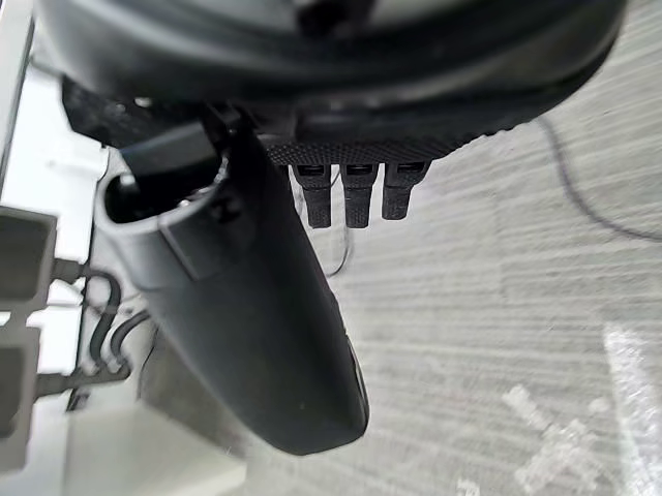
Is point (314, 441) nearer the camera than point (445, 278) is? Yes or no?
Yes
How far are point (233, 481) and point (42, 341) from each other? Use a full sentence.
Point (233, 481) and point (42, 341) are 70.4 cm apart.
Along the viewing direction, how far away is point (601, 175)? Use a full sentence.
Point (601, 175) is at a depth of 51.0 cm.
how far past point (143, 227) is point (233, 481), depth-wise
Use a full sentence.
The depth gap between point (143, 227) and the farther point (233, 481) is 98.1 cm.
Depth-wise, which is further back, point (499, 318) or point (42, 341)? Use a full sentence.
Of point (499, 318) and point (42, 341), the camera is farther from point (42, 341).
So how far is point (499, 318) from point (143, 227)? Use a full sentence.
Point (499, 318) and point (143, 227) are 65.8 cm apart.
